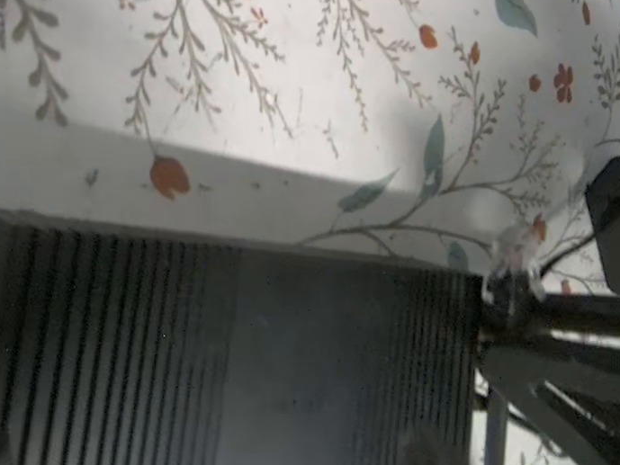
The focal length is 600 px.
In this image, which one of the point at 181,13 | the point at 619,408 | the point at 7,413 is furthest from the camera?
the point at 619,408

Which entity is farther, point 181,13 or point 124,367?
point 181,13

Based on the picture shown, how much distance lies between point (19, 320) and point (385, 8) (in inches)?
5.68

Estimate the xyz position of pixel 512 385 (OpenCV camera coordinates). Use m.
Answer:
(0.055, 0.038, 0.193)

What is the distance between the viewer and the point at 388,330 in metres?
0.168

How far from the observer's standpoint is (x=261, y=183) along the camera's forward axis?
0.168m

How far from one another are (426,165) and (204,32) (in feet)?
0.318

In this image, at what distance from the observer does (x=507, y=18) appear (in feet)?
0.797

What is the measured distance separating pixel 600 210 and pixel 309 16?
17.5cm

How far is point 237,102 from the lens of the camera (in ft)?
0.523

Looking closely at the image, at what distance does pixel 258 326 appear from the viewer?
0.458ft

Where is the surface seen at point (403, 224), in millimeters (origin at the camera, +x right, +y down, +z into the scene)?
(29, -4, 211)

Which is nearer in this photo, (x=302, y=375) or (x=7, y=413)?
(x=7, y=413)

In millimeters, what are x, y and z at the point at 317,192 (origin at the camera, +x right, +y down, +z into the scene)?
(1, -12, 182)

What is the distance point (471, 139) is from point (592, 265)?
104 mm

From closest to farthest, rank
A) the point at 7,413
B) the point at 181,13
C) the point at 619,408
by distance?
the point at 7,413 → the point at 181,13 → the point at 619,408

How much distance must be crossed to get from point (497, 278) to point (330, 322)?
0.059 m

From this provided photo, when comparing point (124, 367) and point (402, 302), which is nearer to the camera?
point (124, 367)

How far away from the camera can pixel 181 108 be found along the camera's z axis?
14.7 centimetres

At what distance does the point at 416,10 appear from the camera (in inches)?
8.11

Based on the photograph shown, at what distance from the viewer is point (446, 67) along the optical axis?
0.220 m

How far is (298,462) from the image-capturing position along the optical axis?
0.151 metres

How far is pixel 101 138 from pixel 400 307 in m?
0.087
